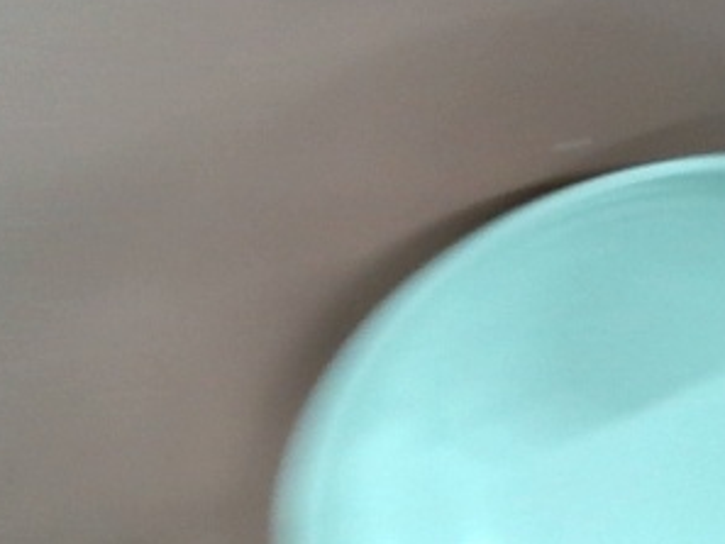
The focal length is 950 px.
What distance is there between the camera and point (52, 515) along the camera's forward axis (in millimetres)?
254

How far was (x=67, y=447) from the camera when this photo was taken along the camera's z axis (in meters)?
0.25

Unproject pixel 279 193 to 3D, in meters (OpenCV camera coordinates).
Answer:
(-0.019, -0.018, 0.222)

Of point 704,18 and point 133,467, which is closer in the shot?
point 704,18

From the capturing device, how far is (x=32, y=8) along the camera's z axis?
205 millimetres

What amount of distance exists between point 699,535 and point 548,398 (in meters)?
0.07

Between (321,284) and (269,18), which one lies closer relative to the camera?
(269,18)

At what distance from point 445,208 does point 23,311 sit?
0.338 ft

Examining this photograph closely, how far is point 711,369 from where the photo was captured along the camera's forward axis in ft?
0.80

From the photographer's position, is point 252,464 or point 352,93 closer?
point 352,93

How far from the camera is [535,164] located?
222mm

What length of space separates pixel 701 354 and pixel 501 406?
0.06 metres

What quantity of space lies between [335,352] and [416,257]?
0.106 ft

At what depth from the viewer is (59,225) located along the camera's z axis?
8.79 inches

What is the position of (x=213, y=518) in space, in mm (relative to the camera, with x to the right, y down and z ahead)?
(-40, 67, 257)

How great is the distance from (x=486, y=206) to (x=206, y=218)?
6.6 centimetres

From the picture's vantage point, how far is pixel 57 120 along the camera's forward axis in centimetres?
21.4

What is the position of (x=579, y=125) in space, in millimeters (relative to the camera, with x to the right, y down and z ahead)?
(51, -34, 219)

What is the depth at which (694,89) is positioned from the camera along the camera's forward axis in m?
0.22

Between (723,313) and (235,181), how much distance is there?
126mm

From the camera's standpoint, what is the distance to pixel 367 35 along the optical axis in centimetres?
21.0
